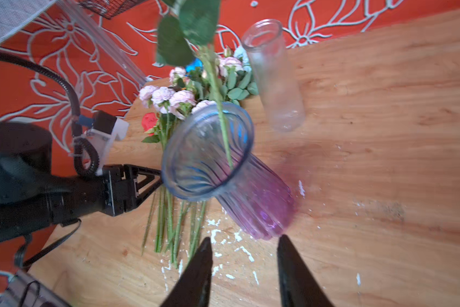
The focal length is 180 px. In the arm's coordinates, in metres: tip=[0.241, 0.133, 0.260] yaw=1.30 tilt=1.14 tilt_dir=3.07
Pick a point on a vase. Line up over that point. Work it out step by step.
Vase: at (251, 192)
Going straight down, the gripper lands at: (307, 268)
Offset right in the picture ≈ -0.031 m
Offset up in the picture ≈ 0.064 m
Picture right, in the arm's axes = (cos(yaw), sin(yaw)) = (cos(1.30), sin(1.30)) = (0.267, 0.964)
Picture up, in the arm's axes = (-sin(yaw), cos(yaw)) = (-0.964, 0.267)
Move = offset right × picture right + offset up × picture up = -0.031 × (0.267, 0.964) + 0.064 × (-0.964, 0.267) = (-0.070, -0.013) m
New position = tip + move = (0.241, 0.133) + (-0.070, -0.013) = (0.171, 0.120) m
Length of the move = √((-0.070)² + (-0.013)²) = 0.071 m
Lined up before moving (within 0.02 m)? 0.071 ≥ 0.02, so no
